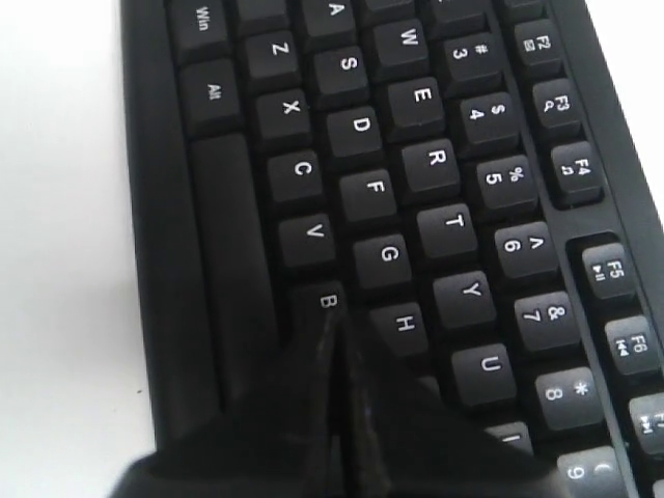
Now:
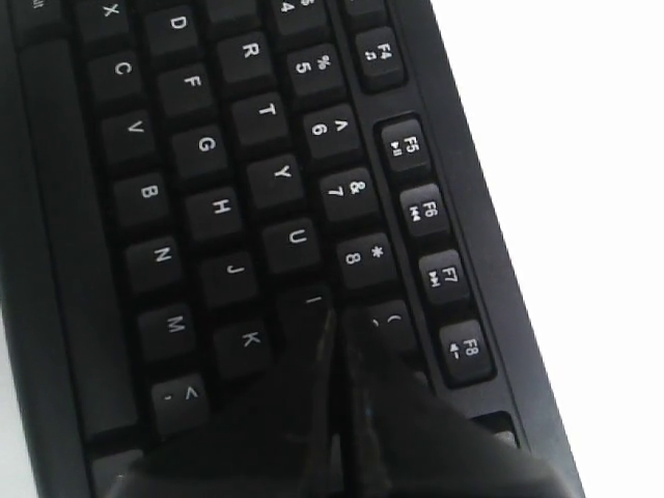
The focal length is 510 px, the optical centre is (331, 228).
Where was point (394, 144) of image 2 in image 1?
[596, 268]
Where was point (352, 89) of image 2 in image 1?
[542, 202]
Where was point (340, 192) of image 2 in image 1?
[537, 317]
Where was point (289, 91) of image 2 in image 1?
[477, 201]
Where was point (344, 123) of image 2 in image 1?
[540, 241]
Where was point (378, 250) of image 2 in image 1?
[582, 386]
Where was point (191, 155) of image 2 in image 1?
[373, 264]
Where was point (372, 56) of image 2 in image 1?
[569, 171]
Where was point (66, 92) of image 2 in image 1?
[242, 190]
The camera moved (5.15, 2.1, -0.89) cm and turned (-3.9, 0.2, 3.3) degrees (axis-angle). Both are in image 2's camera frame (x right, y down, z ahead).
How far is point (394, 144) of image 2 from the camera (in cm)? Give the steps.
Same point in image 1: (596, 268)
Lens distortion: small
Corrected for the turn = (596, 268) rotated by (3.9, -0.2, -3.3) degrees = (594, 218)
Disparity in x = 594 - 394 = 200 px
Pixels from centre = 594 - 331 = 263 px
Depth = (focal length × move right - pixels from centre × move ahead) / disparity = (510 × 5.15 - 263 × (-0.89)) / 200 = (2626.5 - (-234.07)) / 200 = 2860.57 / 200 = 14.3 cm
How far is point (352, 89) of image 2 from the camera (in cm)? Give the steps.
Same point in image 1: (542, 202)
Lens distortion: small
Corrected for the turn = (542, 202) rotated by (3.9, -0.2, -3.3) degrees = (538, 155)
Disparity in x = 538 - 352 = 186 px
Pixels from centre = 538 - 331 = 207 px
Depth = (focal length × move right - pixels from centre × move ahead) / disparity = (510 × 5.15 - 207 × (-0.89)) / 186 = (2626.5 - (-184.23)) / 186 = 2810.73 / 186 = 15.1 cm
